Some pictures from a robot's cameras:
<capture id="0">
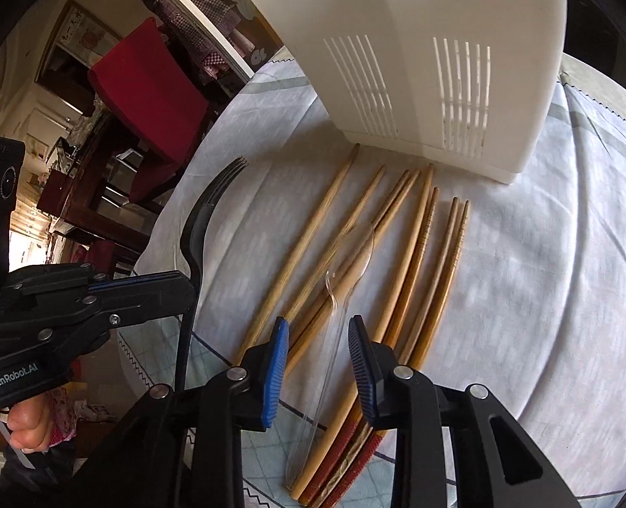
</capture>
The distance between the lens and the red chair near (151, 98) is 66.4 cm.
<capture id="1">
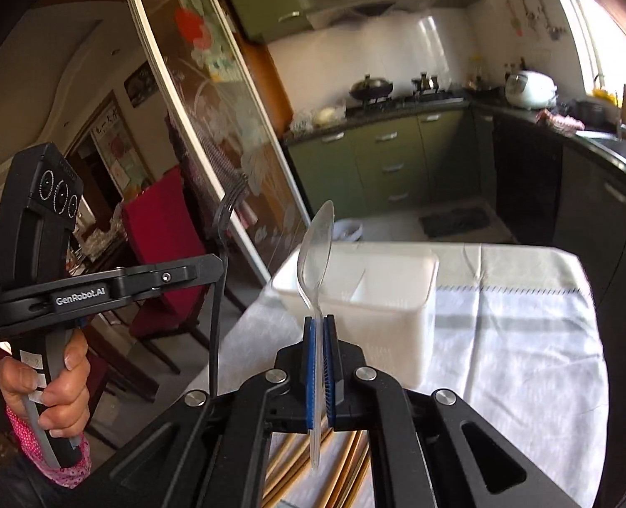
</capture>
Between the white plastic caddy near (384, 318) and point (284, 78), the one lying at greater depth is point (284, 78).
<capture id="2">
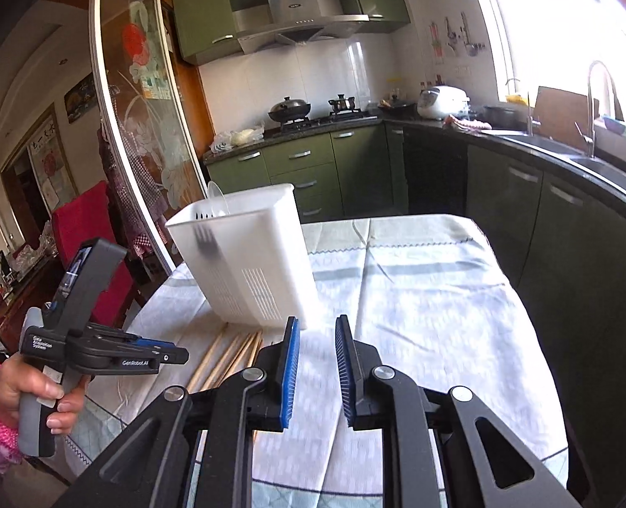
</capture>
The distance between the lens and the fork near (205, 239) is 24.1 cm.
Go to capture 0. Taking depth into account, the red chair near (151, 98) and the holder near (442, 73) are 99.8 cm apart.
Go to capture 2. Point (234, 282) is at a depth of 27.0 cm.
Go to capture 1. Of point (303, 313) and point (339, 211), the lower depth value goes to point (303, 313).
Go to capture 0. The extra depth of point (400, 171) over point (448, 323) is 3.9 cm.
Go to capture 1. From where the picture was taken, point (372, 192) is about 172.3 cm away.
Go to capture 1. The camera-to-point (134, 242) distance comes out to 76.3 cm.
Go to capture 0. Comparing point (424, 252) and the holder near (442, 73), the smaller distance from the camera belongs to the holder near (442, 73).
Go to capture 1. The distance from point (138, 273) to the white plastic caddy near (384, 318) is 16.3 cm.
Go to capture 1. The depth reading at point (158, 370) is 141.9 cm.
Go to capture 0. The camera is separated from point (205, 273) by 20.8 cm.
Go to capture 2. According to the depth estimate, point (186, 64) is 140.0 cm from the camera.
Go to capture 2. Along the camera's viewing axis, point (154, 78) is 94.5 cm out.
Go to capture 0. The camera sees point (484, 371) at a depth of 10.3 cm.
